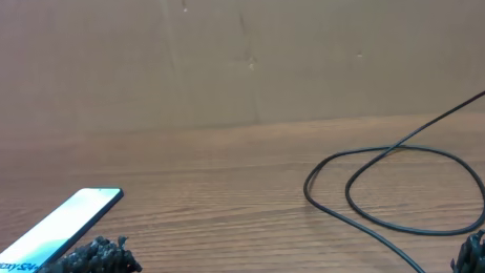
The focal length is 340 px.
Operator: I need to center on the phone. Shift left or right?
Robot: left
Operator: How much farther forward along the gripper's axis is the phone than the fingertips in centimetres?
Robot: roughly 24.8 centimetres
